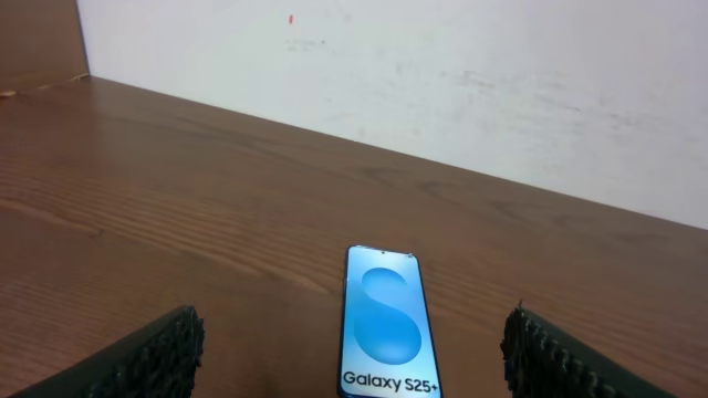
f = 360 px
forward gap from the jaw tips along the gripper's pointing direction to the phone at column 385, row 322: 0.15 m
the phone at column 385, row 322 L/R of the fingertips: Right
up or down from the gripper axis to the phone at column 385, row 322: Down
